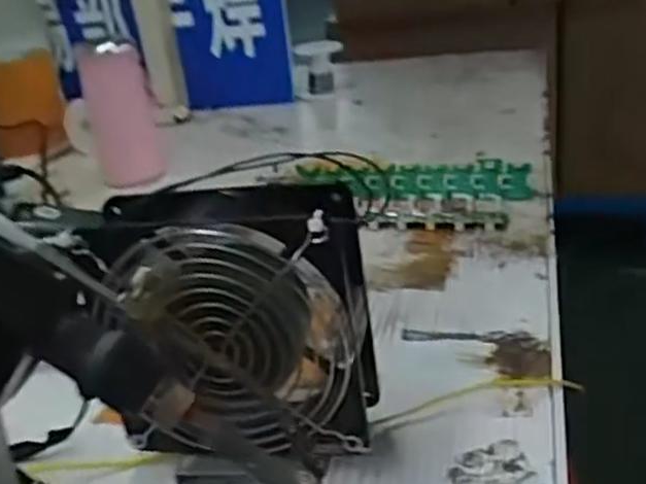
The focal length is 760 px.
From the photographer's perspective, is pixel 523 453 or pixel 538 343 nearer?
pixel 523 453

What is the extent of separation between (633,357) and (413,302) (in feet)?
4.50

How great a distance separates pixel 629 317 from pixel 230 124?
1.18 metres

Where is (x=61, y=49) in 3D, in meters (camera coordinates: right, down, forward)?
(-0.322, -0.237, 0.935)

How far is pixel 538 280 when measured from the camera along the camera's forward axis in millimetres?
477

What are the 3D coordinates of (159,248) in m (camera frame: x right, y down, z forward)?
(-0.067, 0.003, 0.310)

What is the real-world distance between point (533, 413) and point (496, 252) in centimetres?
17.2

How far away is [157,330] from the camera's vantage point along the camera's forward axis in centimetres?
32.8

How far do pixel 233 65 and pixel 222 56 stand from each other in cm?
1.8

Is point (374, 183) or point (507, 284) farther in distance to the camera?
point (374, 183)

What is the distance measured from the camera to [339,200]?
1.064 ft

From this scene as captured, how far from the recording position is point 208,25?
0.89 meters

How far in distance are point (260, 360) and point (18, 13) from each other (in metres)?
0.72

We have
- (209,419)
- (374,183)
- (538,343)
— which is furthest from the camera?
(374,183)

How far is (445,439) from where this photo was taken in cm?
36.0

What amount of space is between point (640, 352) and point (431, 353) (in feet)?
4.70

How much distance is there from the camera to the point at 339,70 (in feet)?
3.29

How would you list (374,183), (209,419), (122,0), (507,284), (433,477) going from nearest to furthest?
(209,419), (433,477), (507,284), (374,183), (122,0)

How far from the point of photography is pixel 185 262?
309 mm

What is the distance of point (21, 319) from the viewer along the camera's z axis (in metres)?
0.21

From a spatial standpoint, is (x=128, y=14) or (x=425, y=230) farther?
(x=128, y=14)

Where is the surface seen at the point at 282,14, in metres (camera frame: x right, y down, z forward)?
(-0.045, -0.252, 0.842)

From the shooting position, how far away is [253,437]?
1.123 ft
